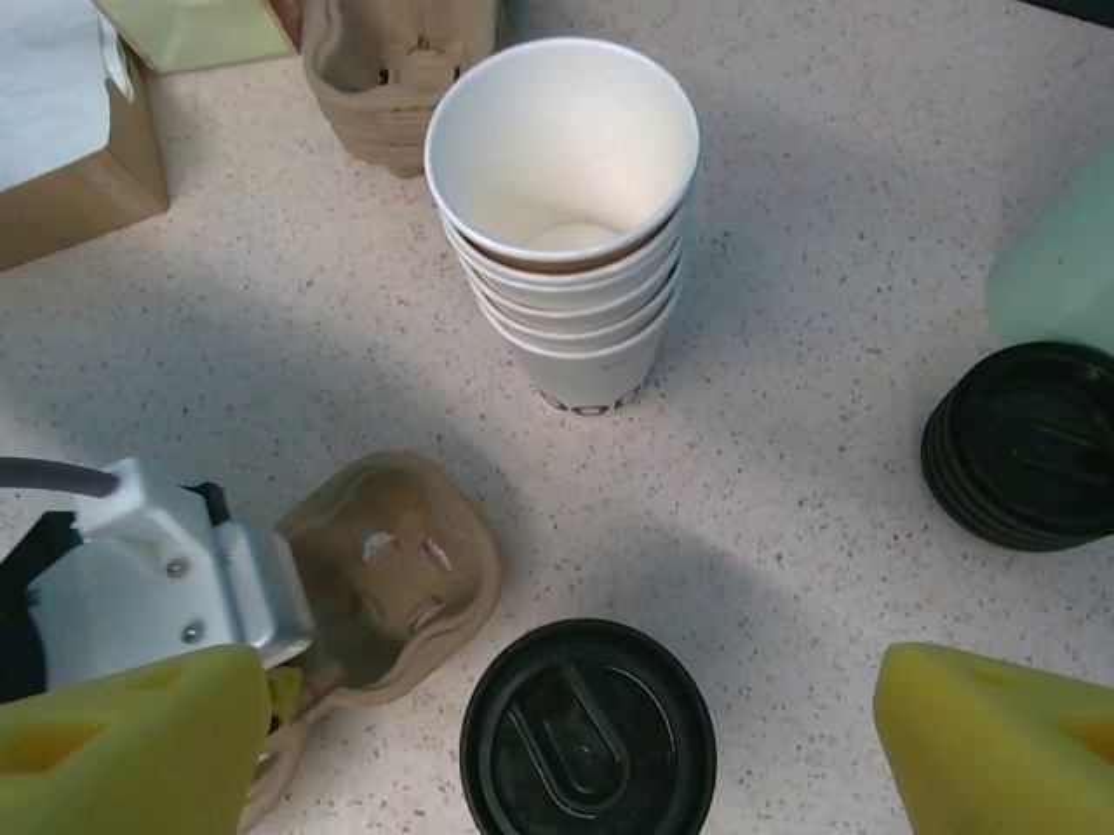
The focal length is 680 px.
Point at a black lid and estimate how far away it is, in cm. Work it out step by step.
Position in the image: (585, 738)
Opposite edges: (463, 727), (711, 727)
Span in pixels = 711 − 463 = 248 px
Actual span ≈ 8.4 cm
Depth = focal length × actual span ÷ span in pixels = 680 × 8.4 ÷ 248 = 23.0 cm
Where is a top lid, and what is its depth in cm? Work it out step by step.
Position in the image: (1034, 404)
Opposite edges: (1033, 343), (1033, 521)
Span in pixels = 521 − 343 = 178 px
Actual span ≈ 8.2 cm
Depth = focal length × actual span ÷ span in pixels = 680 × 8.2 ÷ 178 = 31.3 cm
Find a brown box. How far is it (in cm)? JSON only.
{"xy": [110, 190], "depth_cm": 41.8}
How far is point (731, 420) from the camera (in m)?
0.367
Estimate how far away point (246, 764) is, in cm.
8.8
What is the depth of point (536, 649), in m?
0.242
